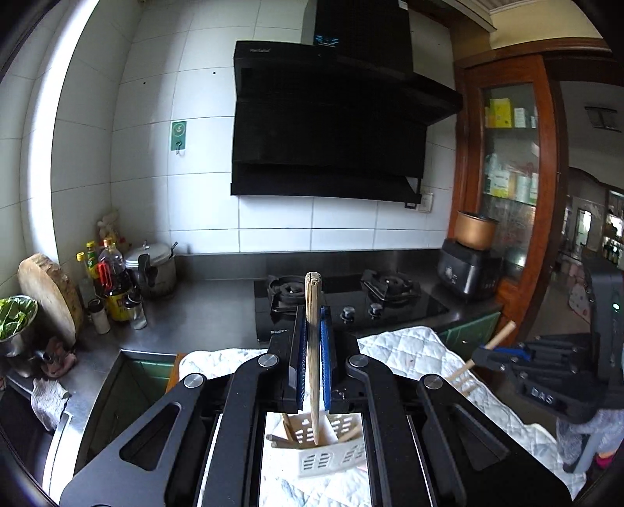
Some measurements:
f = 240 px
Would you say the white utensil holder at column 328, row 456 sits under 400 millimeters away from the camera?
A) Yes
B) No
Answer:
A
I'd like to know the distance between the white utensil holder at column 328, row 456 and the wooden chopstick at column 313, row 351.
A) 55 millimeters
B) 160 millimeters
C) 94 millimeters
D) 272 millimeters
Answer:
D
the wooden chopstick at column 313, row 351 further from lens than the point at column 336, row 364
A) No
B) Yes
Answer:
B
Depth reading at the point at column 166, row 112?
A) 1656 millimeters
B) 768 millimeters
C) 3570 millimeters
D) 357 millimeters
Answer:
B
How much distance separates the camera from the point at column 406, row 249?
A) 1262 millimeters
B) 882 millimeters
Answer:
A
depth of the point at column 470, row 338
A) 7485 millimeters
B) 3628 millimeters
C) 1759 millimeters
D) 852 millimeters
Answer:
D
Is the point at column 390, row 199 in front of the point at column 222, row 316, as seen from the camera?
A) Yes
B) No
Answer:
B
